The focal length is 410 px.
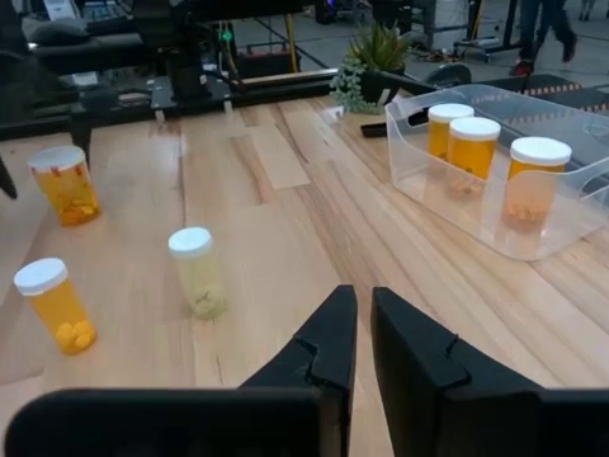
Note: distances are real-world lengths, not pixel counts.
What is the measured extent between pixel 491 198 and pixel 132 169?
1.395 feet

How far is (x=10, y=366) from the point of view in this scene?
277 mm

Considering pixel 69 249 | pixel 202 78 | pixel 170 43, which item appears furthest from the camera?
pixel 202 78

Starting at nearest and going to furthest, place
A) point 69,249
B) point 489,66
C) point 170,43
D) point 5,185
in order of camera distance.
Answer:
point 69,249 → point 5,185 → point 170,43 → point 489,66

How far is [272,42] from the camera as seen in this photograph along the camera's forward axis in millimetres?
3426

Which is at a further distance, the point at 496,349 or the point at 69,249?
the point at 69,249

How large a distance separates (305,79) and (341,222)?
0.478 m

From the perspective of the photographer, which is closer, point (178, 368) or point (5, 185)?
point (178, 368)

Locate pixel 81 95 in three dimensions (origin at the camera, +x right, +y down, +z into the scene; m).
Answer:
(-0.217, -0.129, 0.411)

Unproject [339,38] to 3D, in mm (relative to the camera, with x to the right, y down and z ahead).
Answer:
(401, -2147, 4623)

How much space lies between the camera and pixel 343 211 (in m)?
0.409

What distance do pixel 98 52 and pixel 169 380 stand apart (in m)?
0.965

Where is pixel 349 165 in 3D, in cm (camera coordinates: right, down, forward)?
(5.5, -7.6, 49.5)

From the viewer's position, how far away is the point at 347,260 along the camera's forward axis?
1.127 ft

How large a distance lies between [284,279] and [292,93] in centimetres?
49.6

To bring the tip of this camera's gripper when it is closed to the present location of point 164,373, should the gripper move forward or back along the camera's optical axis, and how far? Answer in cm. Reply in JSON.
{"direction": "forward", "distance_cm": 15.4}

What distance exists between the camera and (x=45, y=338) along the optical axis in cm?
29.6

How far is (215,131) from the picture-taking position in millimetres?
629

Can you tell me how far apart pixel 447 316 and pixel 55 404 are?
279mm

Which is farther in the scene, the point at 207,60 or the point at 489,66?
the point at 489,66

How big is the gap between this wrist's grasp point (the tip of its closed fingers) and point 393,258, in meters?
0.241

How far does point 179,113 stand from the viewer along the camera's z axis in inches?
27.08

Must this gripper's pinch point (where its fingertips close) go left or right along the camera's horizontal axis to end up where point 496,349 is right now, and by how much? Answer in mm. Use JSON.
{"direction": "right", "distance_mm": 107}

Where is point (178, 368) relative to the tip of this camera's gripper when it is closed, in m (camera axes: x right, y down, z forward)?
(-0.097, 0.070, 0.156)

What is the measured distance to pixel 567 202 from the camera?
1.007ft

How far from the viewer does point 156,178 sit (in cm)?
50.0

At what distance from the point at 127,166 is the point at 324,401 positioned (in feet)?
1.822
